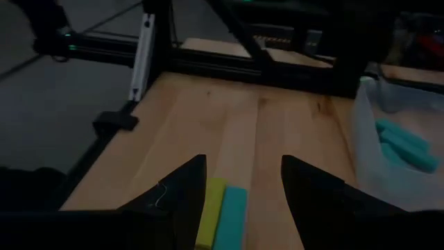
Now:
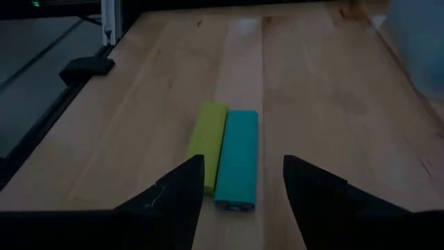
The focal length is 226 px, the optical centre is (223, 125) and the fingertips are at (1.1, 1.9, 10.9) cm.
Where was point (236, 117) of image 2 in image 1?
[231, 193]
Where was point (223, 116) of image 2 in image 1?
[222, 191]
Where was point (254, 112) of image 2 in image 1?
[244, 190]
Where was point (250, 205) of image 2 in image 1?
out of view
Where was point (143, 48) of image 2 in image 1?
[162, 109]
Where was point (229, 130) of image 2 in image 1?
[226, 204]
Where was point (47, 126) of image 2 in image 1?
[82, 172]
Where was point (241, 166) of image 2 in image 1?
[231, 235]
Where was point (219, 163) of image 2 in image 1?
[216, 232]
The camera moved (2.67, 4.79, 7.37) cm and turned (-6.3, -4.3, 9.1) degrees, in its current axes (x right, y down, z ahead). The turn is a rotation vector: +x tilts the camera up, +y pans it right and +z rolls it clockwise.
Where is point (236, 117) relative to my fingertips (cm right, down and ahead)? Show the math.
In image 1: (231, 193)
Lens distortion: small
With the camera's turn undone = (231, 193) rotated by (6.3, 4.3, -9.1) degrees = (256, 164)
Shift in y = 164 - 117 = 47 px
Pixels from centre = 164 - 125 = 39 px
Depth = (focal length * move down - pixels from centre * move ahead) / shift = (226 * 4.79 - 39 * 7.37) / 47 = (1082.54 - 287.43) / 47 = 795.11 / 47 = 16.9 cm
Right of the camera = (x - centre x) * depth / focal length = (236 - 223) * 16.9 / 226 = 1.0 cm
Down from the camera = (y - centre y) * depth / focal length = (117 - 125) * 16.9 / 226 = -0.6 cm
Offset = (right, down, depth) - fingertips = (1.0, -0.6, 16.9) - (1.1, 1.9, 10.9) = (-0.1, -2.5, 6.0) cm
Between the fingers? no
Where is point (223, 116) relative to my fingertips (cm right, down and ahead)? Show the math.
In image 1: (222, 191)
Lens distortion: small
With the camera's turn undone = (222, 191) rotated by (6.3, 4.3, -9.1) degrees = (247, 163)
Shift in y = 163 - 116 = 47 px
Pixels from centre = 163 - 125 = 38 px
Depth = (focal length * move down - pixels from centre * move ahead) / shift = (226 * 4.79 - 38 * 7.37) / 47 = (1082.54 - 280.06) / 47 = 802.48 / 47 = 17.1 cm
Right of the camera = (x - centre x) * depth / focal length = (223 - 223) * 17.1 / 226 = 0.0 cm
Down from the camera = (y - centre y) * depth / focal length = (116 - 125) * 17.1 / 226 = -0.7 cm
Offset = (right, down, depth) - fingertips = (0.0, -0.7, 17.1) - (1.1, 1.9, 10.9) = (-1.1, -2.6, 6.2) cm
Between the fingers? no
